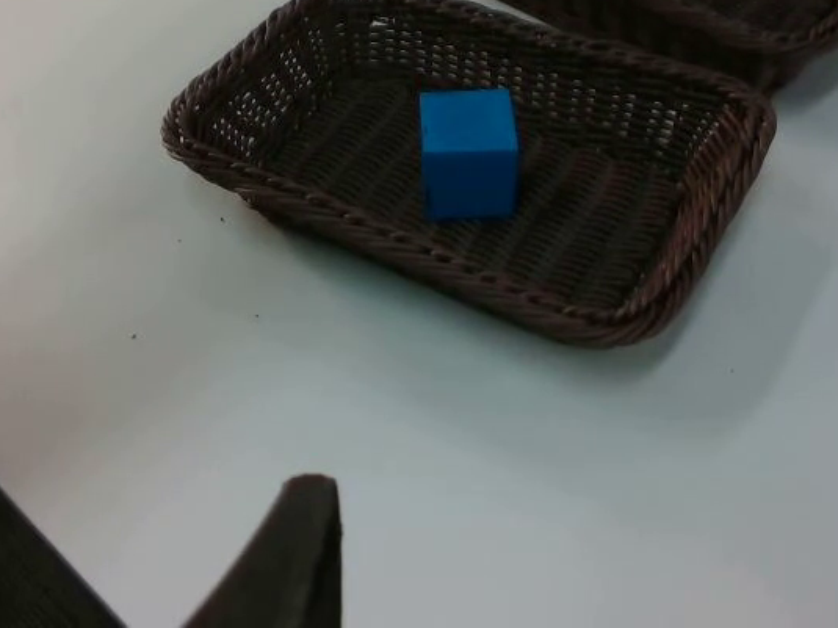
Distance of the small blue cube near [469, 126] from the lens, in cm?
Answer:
Close to 50.0 centimeters.
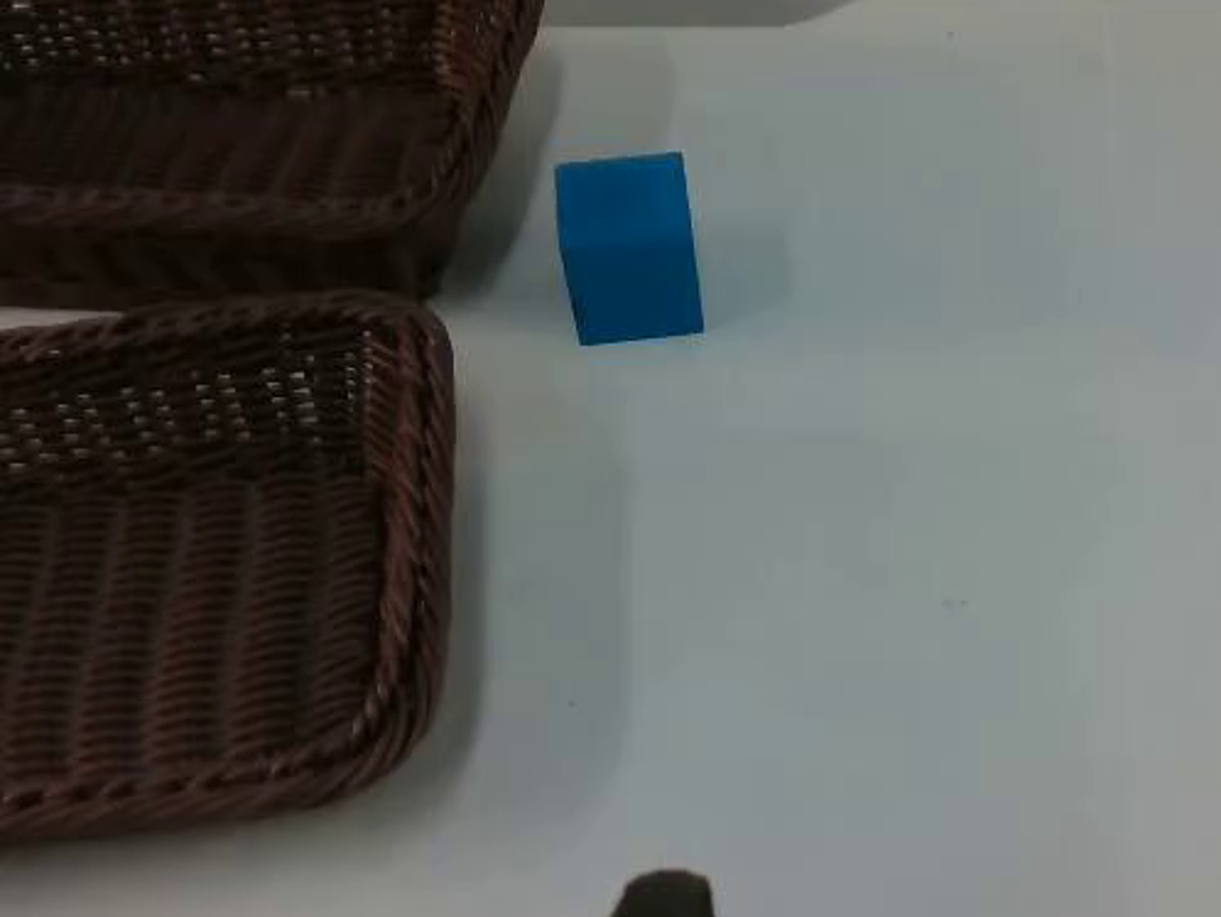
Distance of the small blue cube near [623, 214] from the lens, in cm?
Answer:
Close to 54.5 centimeters.
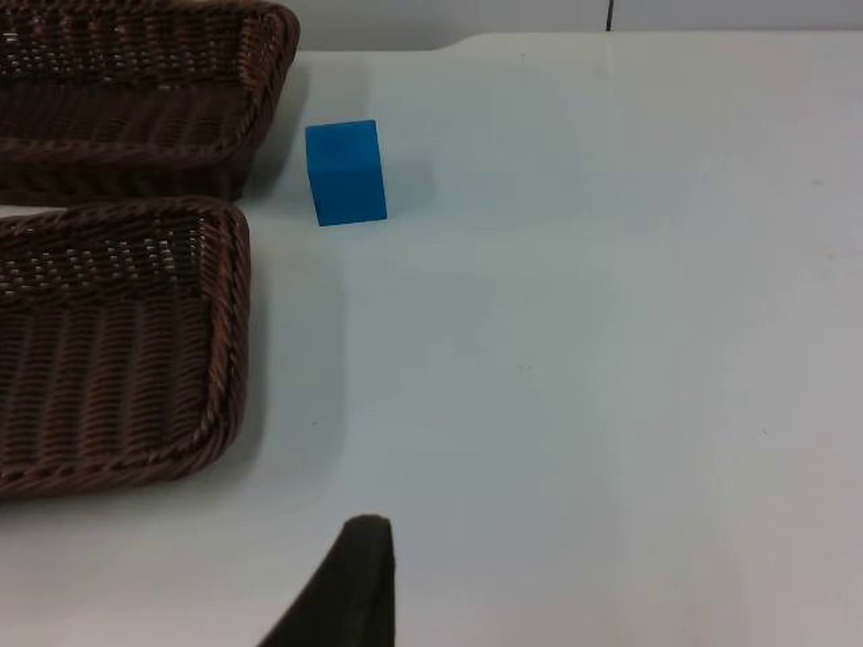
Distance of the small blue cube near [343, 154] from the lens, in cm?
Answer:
Close to 54.5 centimeters.
